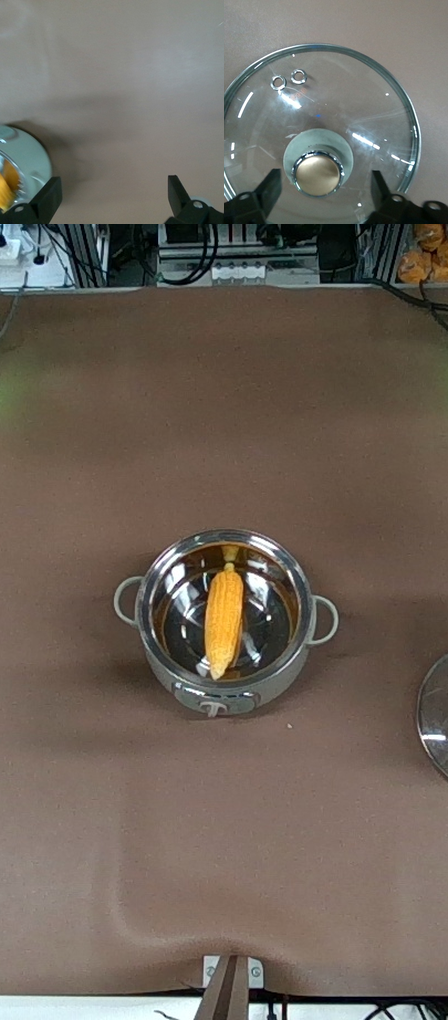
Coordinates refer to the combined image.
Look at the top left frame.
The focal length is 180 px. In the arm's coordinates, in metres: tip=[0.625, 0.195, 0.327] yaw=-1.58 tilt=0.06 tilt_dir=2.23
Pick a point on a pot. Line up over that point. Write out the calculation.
Pot: at (28, 156)
Going straight down, the gripper lands at: (127, 115)
Error right in the image ≈ -0.233 m
Error up in the image ≈ -0.079 m
Image right, in the arm's axes = (cos(yaw), sin(yaw)) = (cos(-1.58), sin(-1.58)) = (-0.009, -1.000)
Image up, in the arm's axes = (-sin(yaw), cos(yaw)) = (1.000, -0.009)
Move = error right × image right + error up × image up = -0.233 × (-0.009, -1.000) + (-0.079) × (1.000, -0.009) = (-0.077, 0.234) m
Target = tip + move = (0.625, 0.195) + (-0.077, 0.234) = (0.548, 0.429) m
Length of the move = √((-0.077)² + 0.234²) = 0.246 m
Lined up before the move (within 0.02 m)? 0.246 ≥ 0.02, so no
